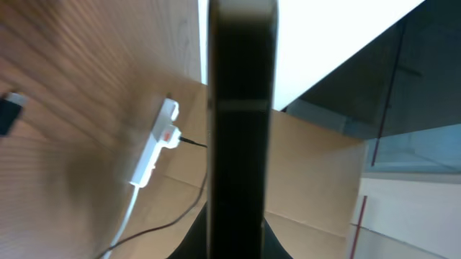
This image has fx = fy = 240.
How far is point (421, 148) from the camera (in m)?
2.190
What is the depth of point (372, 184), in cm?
240.3
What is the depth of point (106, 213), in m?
0.435
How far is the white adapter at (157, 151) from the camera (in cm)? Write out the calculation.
True size ≈ 20.7 cm
Edges: (142, 187), (178, 106)
Size in the image = √((178 − 142)² + (187 − 106)²) = 89 px
Depth = focal length × true size ÷ size in the image = 240 × 20.7 ÷ 89 = 55.8 cm
